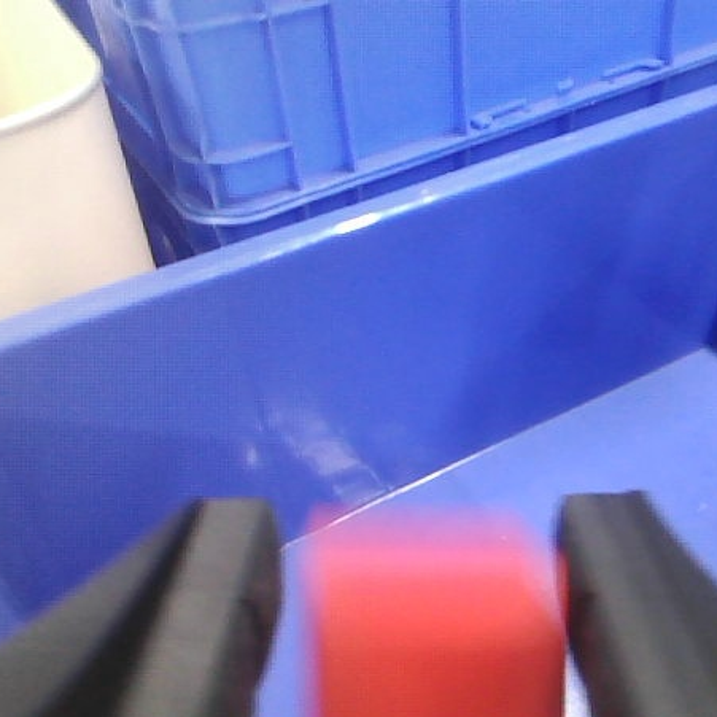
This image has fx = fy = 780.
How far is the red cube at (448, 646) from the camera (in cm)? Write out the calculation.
Real size ≈ 3.2 cm
Opposite edges: (313, 646), (563, 646)
Size in pixels = 563 - 313 = 250 px
Distance = focal length · real size / size in pixels = 780 · 3.2 / 250 = 10.0 cm
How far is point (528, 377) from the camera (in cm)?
44.9
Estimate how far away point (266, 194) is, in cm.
38.5
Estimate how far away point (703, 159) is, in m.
0.430
